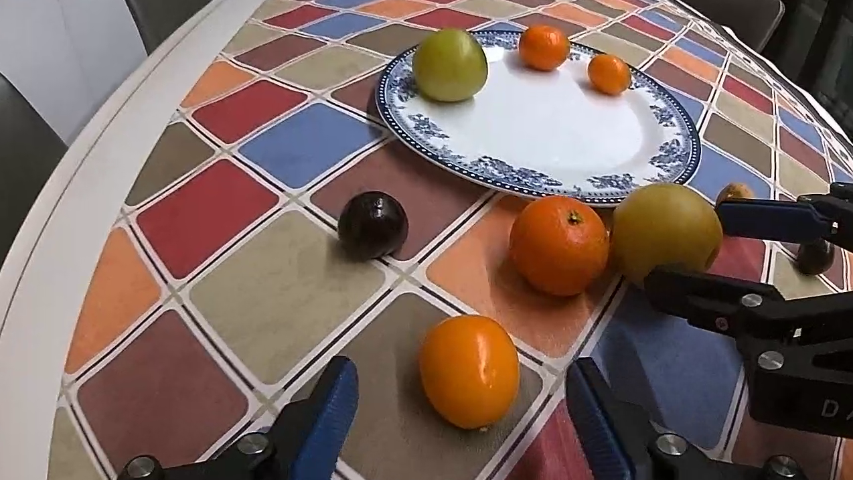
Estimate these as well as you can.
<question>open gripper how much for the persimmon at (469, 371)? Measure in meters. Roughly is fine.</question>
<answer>approximately 0.03 m</answer>
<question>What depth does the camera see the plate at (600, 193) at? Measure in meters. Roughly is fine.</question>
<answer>approximately 0.19 m</answer>
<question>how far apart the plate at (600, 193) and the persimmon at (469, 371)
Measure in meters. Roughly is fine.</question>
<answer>approximately 0.12 m</answer>
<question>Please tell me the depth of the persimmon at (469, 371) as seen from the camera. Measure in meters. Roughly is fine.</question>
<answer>approximately 0.12 m</answer>
